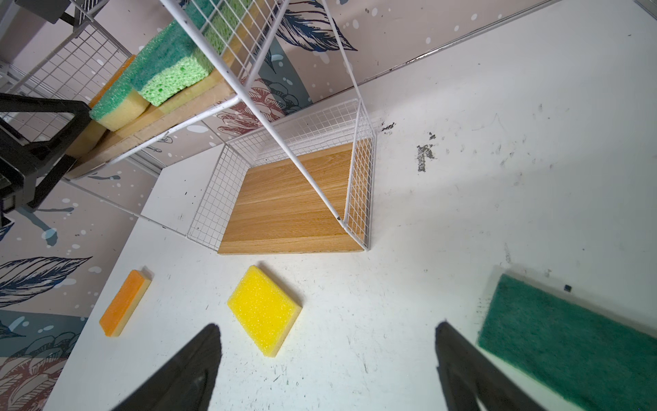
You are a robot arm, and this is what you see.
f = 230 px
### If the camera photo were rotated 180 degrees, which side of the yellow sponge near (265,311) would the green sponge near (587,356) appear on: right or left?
left

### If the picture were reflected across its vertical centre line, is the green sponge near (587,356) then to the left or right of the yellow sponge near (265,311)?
left

